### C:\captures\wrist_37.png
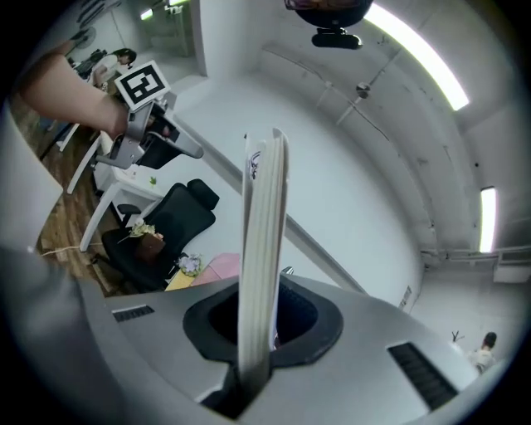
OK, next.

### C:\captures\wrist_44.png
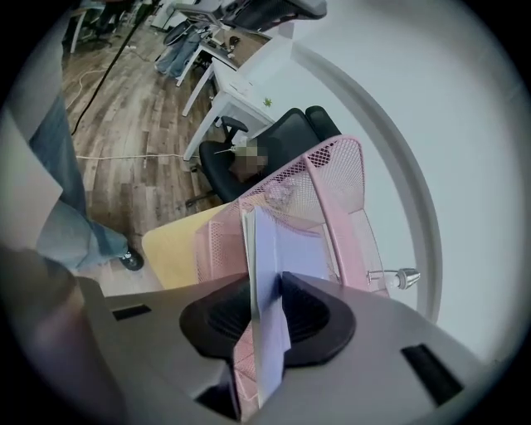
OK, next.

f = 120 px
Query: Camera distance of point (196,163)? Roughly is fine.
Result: 4 feet
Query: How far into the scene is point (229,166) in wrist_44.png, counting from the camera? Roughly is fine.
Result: 3 feet
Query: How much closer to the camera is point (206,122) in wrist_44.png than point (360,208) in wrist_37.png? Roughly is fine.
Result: 2 feet
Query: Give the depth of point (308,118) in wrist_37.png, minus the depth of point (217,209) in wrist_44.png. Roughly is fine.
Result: 4 feet
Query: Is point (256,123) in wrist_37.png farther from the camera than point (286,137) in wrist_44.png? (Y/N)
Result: Y
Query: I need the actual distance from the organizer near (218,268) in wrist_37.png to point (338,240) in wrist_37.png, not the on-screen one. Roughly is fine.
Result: 4 feet
